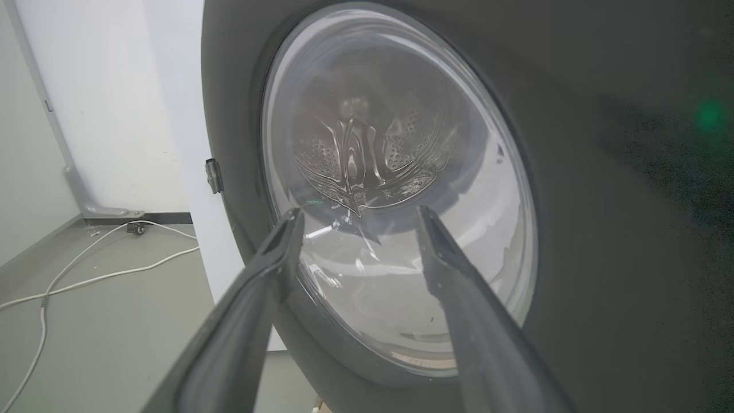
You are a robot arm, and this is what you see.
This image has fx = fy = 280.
Of the pair the spot at pixel x=135, y=261 and the spot at pixel x=74, y=300, the one farther out is the spot at pixel x=135, y=261.
As far as I can tell, the spot at pixel x=135, y=222 is 1.034 metres from the camera.
A string stretched from the spot at pixel x=140, y=189 to the spot at pixel x=127, y=261 would measure 0.271 metres.
From where the picture was taken, the spot at pixel x=159, y=124 is about 0.910 metres away.
As far as I can tell, the spot at pixel x=164, y=171 is 0.993 metres from the camera.
From the viewpoint of this photo, the spot at pixel x=140, y=189 is 1.016 metres away.
